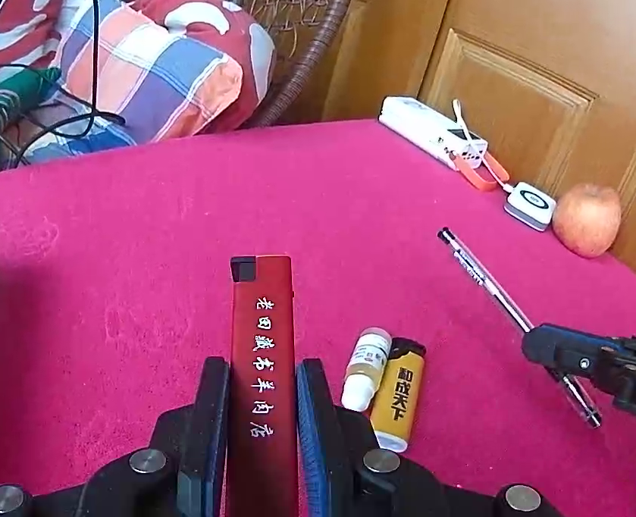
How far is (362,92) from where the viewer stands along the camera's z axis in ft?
2.39

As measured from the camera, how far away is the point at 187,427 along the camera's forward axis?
0.294 feet

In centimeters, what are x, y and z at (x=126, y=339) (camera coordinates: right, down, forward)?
(-10.6, 4.6, 24.3)

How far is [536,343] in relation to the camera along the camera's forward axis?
22.9 centimetres

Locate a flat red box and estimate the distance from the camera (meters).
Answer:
(262, 374), 0.119 meters

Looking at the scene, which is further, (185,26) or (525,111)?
(525,111)

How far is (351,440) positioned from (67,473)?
153mm

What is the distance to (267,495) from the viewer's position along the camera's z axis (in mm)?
100

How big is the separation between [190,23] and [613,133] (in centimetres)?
53.7

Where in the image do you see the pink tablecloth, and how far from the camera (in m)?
[130, 237], 0.312 m

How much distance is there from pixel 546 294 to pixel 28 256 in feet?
1.42

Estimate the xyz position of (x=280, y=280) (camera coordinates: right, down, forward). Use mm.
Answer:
(-11, 6, 140)

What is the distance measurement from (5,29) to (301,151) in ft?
1.76

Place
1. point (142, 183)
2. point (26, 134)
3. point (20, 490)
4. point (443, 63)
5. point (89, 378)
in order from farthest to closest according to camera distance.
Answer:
1. point (443, 63)
2. point (26, 134)
3. point (142, 183)
4. point (89, 378)
5. point (20, 490)

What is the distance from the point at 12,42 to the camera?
0.56m

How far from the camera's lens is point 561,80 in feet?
1.74

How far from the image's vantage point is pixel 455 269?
0.39 metres

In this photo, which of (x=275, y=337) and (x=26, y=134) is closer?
(x=275, y=337)

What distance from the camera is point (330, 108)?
0.78 meters
